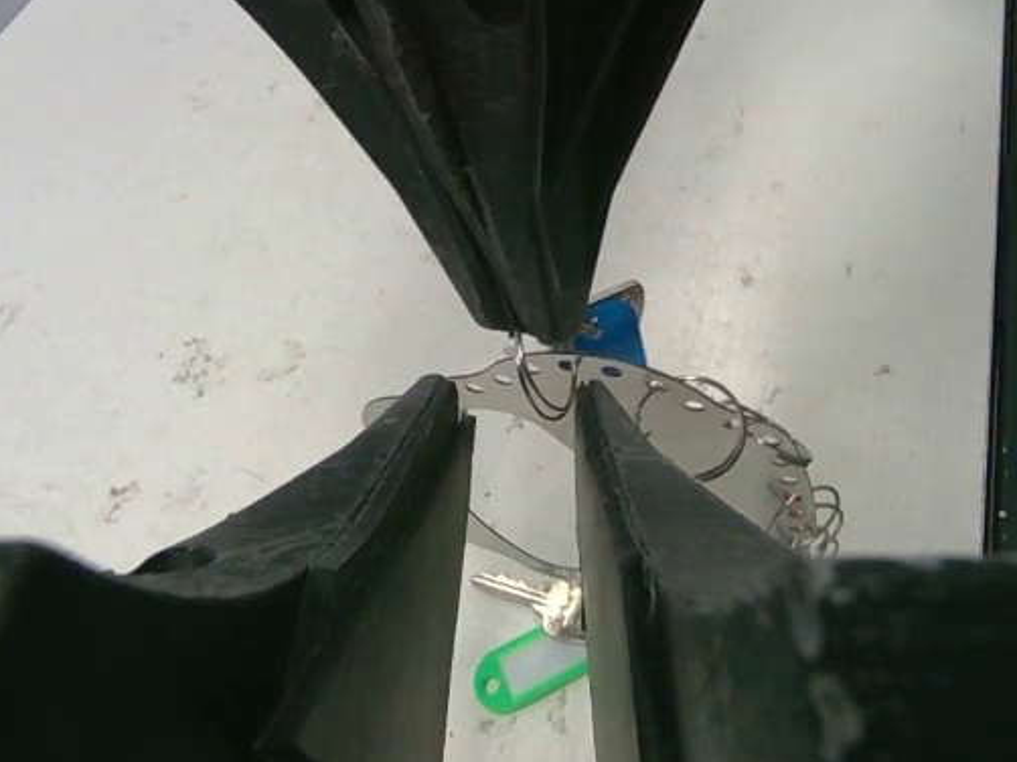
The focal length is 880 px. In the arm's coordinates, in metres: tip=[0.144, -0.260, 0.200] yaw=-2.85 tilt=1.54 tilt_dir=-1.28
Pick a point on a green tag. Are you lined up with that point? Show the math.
Green tag: pixel (533, 663)
Spot straight below the gripper: (652, 680)
Error right in the picture ≈ -0.043 m
Error up in the picture ≈ 0.008 m
Picture right, in the arm's axes = (cos(yaw), sin(yaw)) = (cos(-2.85), sin(-2.85)) = (-0.958, -0.287)
Picture up, in the arm's axes = (-sin(yaw), cos(yaw)) = (0.287, -0.958)
Move = error right * picture right + error up * picture up = -0.043 * (-0.958, -0.287) + 0.008 * (0.287, -0.958) = (0.043, 0.005) m
Goal = tip + move = (0.144, -0.260) + (0.043, 0.005) = (0.187, -0.255) m
Distance to move = sqrt(0.043^2 + 0.005^2) = 0.043 m
Lined up (within 0.02 m)? 0.043 >= 0.02, so no
